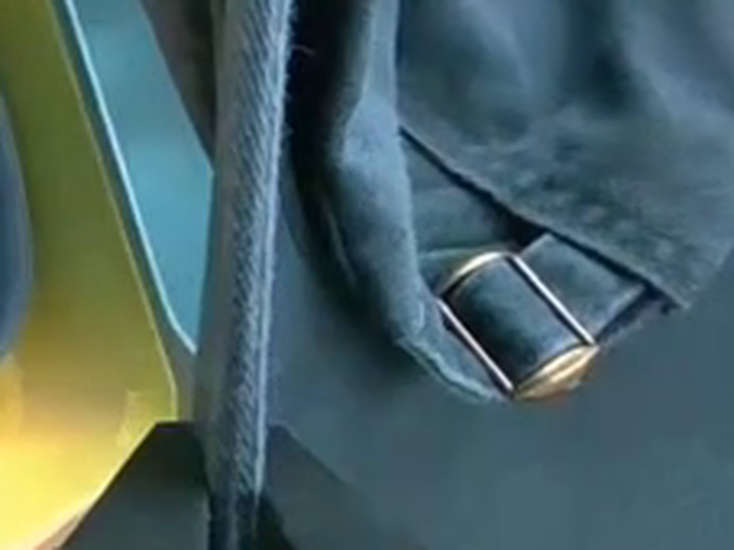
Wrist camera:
From where the camera sits, does the spot at x=376, y=389 lie nearer than the spot at x=134, y=72? Write 1 for yes and 0 for no.
1
Distance of the spot at x=557, y=318 from camera < 33 centimetres? Write 1 for yes and 0 for no.
1
What is the depth value of the spot at x=680, y=402? Roughly is fine.
19 centimetres
Tell me the distance from the viewpoint to the spot at x=658, y=338. Roughly is fine.
19 centimetres
How far does the camera sit from the spot at x=172, y=396? Roughly is fine.
34 centimetres
Give me the depth of the spot at x=561, y=260. Roughly is fine.
17 centimetres
